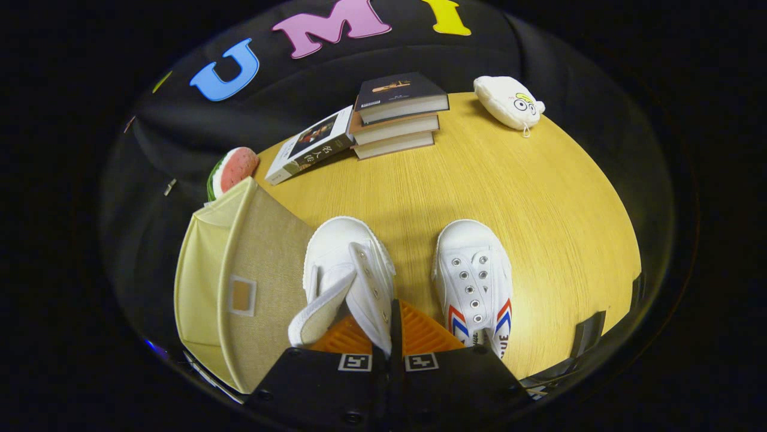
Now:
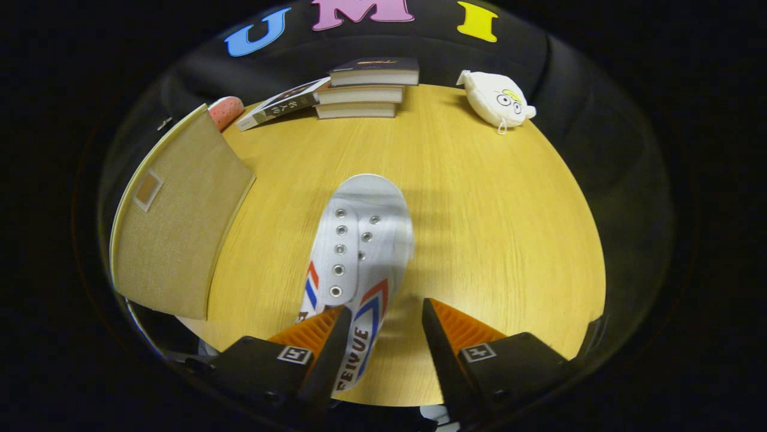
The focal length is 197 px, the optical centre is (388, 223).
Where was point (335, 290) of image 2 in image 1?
[478, 318]
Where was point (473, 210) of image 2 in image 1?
[536, 222]
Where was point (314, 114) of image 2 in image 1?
[352, 155]
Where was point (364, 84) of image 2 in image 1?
[396, 118]
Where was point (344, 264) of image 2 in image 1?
[477, 298]
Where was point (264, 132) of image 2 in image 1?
[304, 183]
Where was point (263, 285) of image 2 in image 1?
hidden
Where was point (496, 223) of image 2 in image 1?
[554, 227]
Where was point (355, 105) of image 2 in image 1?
[393, 140]
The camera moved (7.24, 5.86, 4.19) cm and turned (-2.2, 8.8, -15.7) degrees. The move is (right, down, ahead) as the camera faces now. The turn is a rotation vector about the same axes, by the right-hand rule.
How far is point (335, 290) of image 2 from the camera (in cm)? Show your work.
Same point in image 1: (478, 318)
Lens distortion: too large to triangulate
Depth by eye ≈ 14.6 cm
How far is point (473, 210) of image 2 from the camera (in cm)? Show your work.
Same point in image 1: (536, 222)
Lens distortion: too large to triangulate
Depth by eye ≈ 21.5 cm
